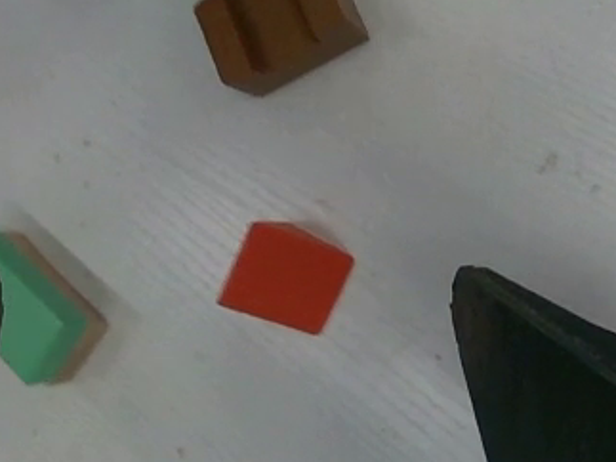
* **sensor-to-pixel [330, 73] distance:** 25.5 cm
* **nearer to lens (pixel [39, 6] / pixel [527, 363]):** Pixel [527, 363]
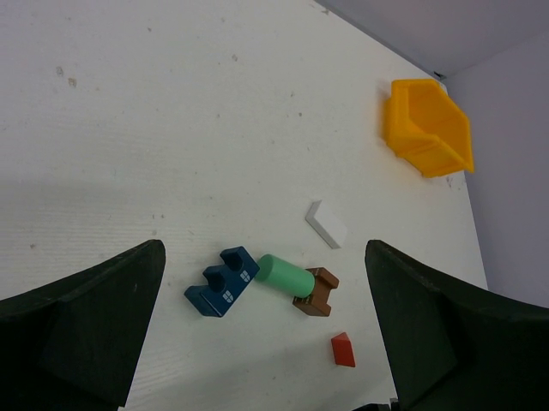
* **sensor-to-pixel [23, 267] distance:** 21.9 cm
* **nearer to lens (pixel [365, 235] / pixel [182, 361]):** Pixel [182, 361]
